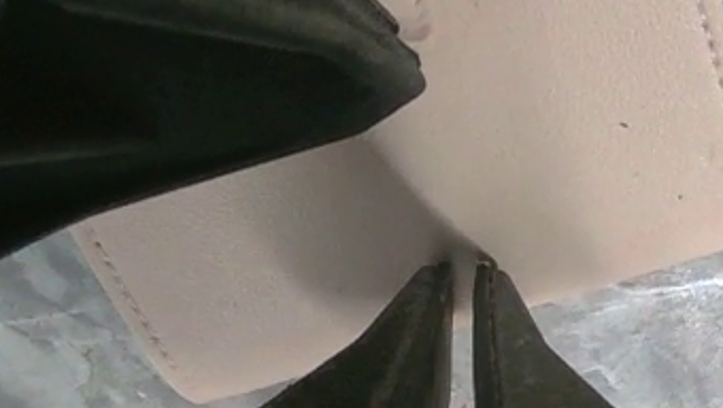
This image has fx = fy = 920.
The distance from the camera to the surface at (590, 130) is 13.5 centimetres.
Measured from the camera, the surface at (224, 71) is 9.1 centimetres away.
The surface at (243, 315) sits 15.6 centimetres from the camera.
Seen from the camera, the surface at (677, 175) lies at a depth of 13.5 centimetres.
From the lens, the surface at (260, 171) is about 14.6 centimetres away.
